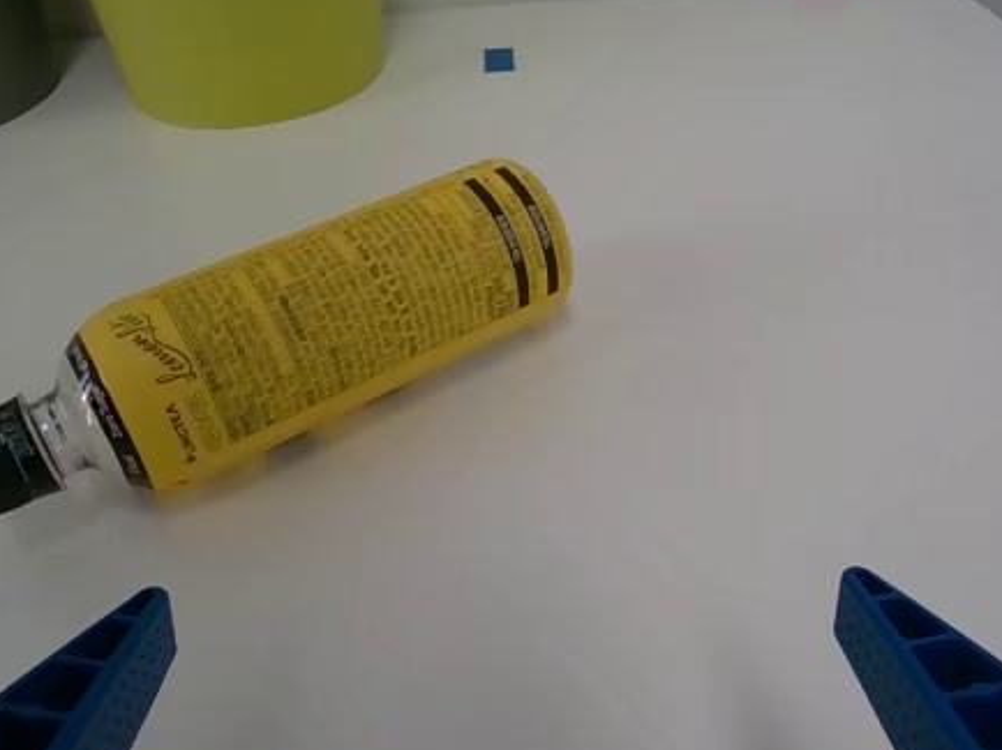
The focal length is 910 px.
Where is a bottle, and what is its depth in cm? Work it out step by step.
Pixel: (215, 370)
Opposite edges: (223, 261), (299, 431)
Size in pixels = sqrt((299 - 223)^2 + (431 - 261)^2) = 186 px
Actual size ≈ 6.0 cm
Depth = focal length * actual size / size in pixels = 910 * 6.0 / 186 = 29.4 cm
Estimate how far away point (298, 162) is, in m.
0.48
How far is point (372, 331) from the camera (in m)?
0.29
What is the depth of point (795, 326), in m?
0.35
